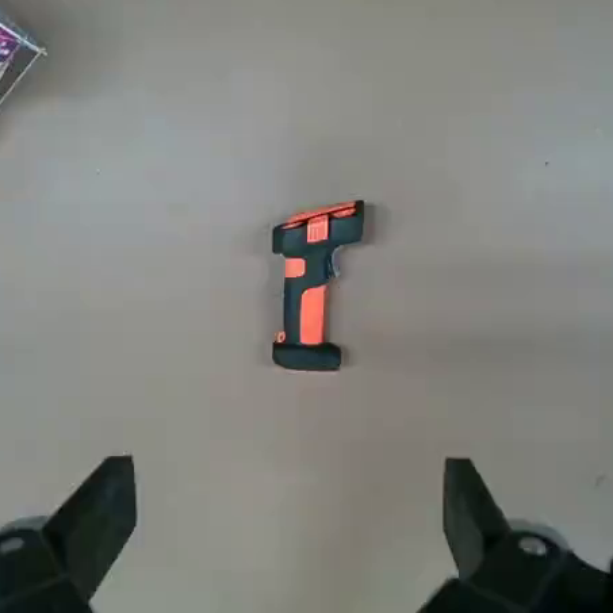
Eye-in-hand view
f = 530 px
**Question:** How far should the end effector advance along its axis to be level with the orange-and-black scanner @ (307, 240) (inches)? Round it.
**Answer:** 16

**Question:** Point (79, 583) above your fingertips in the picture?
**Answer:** no

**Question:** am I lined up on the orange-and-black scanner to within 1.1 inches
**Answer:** no

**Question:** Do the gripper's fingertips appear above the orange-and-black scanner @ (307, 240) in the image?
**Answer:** no

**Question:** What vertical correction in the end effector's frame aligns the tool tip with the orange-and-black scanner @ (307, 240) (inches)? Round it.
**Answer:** up by 2

